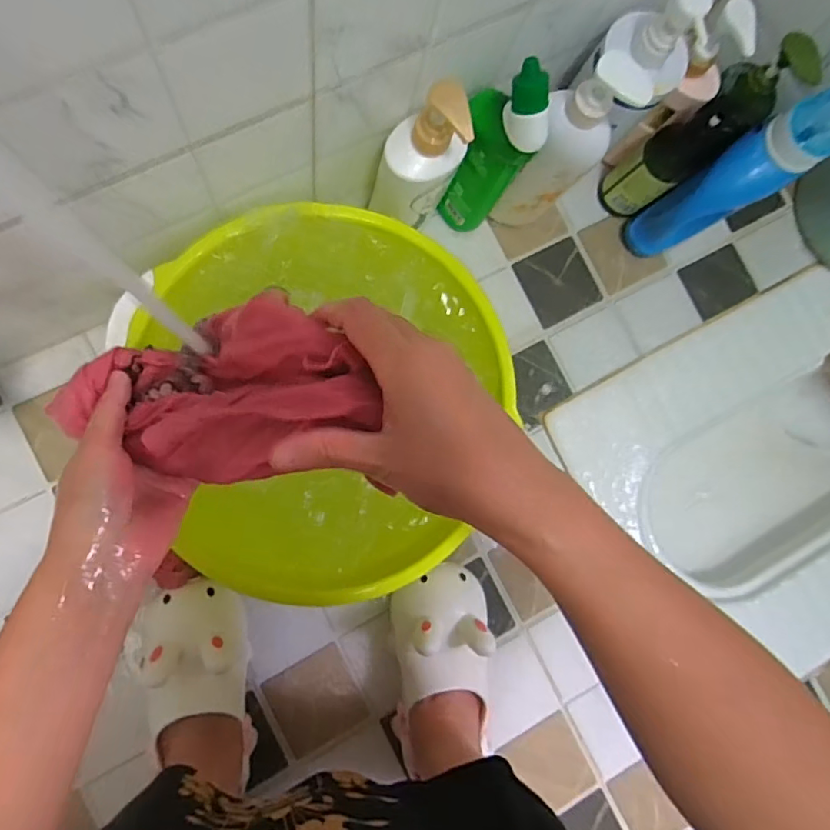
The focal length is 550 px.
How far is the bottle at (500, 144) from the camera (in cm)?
56.9
